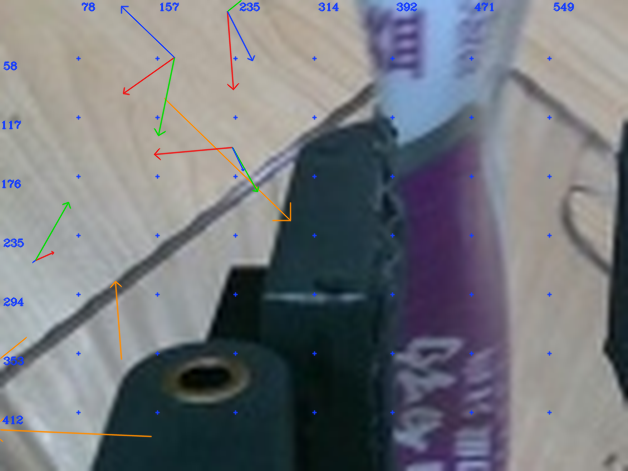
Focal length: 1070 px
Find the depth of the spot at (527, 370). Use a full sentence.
The distance from the camera to the spot at (527, 370) is 19.2 centimeters.
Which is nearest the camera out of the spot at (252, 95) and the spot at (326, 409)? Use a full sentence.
Between the spot at (326, 409) and the spot at (252, 95), the nearer to the camera turns out to be the spot at (326, 409).
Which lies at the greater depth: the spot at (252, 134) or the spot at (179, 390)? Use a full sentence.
Of the spot at (252, 134) and the spot at (179, 390), the one with the larger depth is the spot at (252, 134).
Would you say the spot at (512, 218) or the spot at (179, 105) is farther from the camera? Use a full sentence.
Of the spot at (512, 218) and the spot at (179, 105), the more distant from the viewpoint is the spot at (179, 105).
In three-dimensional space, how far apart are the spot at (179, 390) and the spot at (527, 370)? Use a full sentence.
Between the spot at (179, 390) and the spot at (527, 370), the distance is 13.1 centimeters.
